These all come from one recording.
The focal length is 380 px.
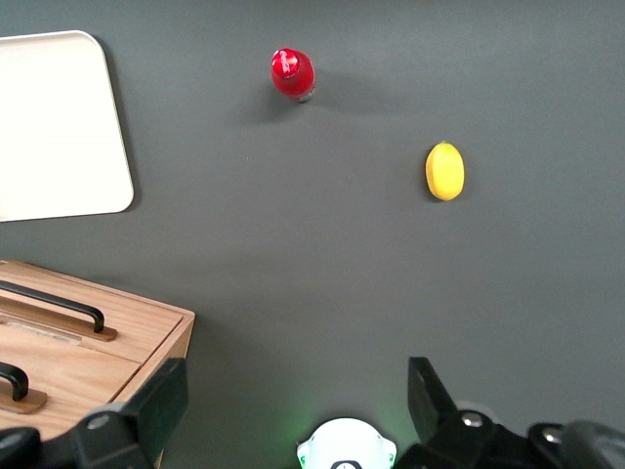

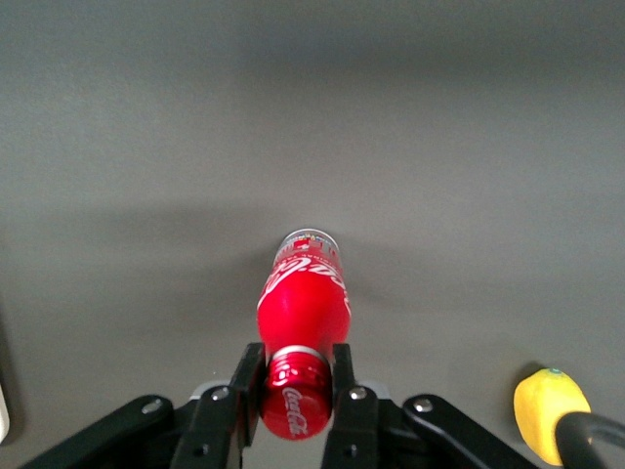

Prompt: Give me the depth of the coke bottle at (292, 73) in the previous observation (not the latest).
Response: Roughly 43.9 centimetres.

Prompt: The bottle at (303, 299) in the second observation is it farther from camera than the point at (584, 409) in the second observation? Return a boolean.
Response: False

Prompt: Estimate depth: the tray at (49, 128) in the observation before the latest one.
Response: Roughly 56.8 centimetres.

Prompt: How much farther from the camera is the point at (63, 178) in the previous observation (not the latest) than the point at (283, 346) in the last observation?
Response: 43.2 centimetres.

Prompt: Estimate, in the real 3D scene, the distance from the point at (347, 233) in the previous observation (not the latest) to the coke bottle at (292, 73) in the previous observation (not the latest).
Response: Roughly 25.9 centimetres.

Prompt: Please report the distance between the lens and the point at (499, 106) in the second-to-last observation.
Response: Roughly 54.8 centimetres.

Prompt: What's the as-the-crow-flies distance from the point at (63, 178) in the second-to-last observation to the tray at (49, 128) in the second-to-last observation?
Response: Roughly 7.6 centimetres.

